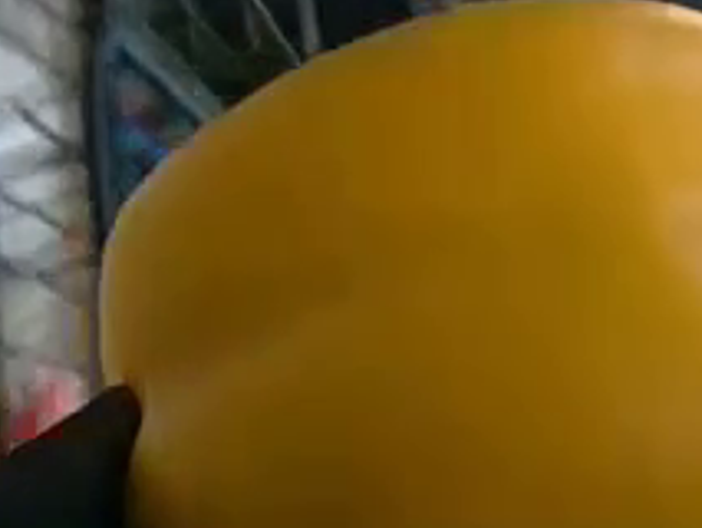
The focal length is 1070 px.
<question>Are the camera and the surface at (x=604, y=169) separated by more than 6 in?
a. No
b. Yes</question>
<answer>a</answer>
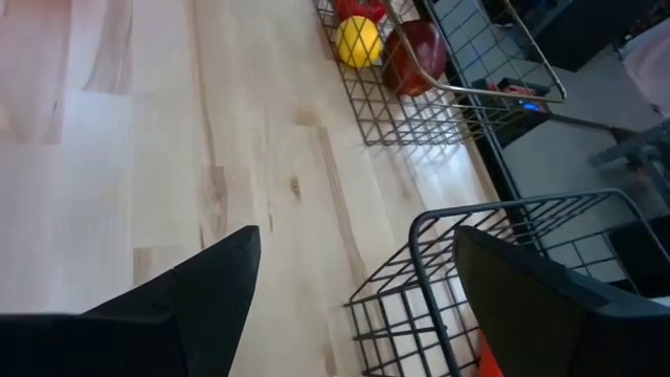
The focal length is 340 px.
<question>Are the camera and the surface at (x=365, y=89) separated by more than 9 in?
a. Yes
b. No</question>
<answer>a</answer>
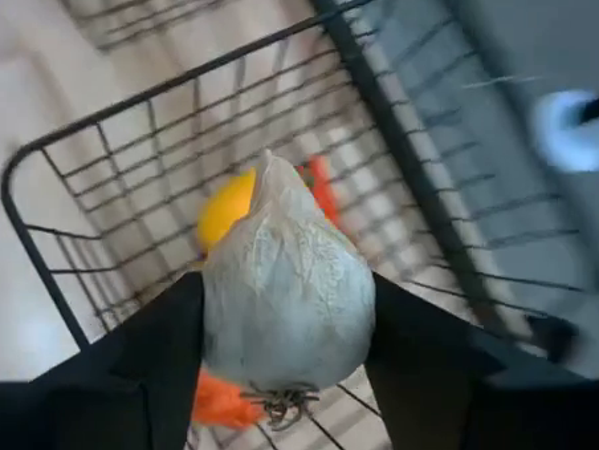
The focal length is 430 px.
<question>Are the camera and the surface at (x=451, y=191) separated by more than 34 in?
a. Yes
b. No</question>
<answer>b</answer>
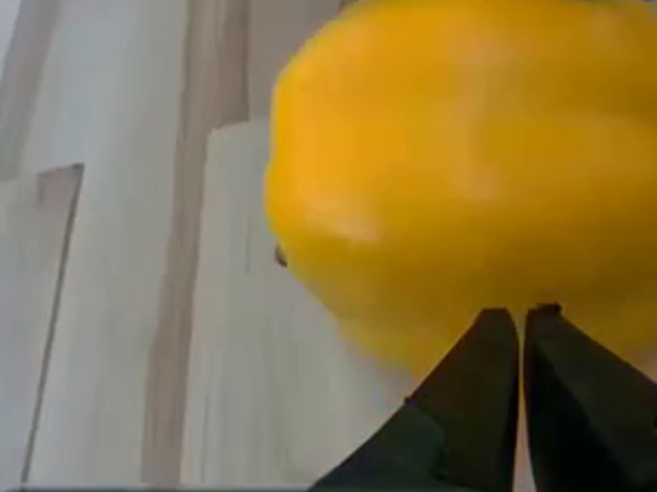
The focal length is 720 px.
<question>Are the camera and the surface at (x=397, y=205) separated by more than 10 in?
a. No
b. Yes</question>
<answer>a</answer>
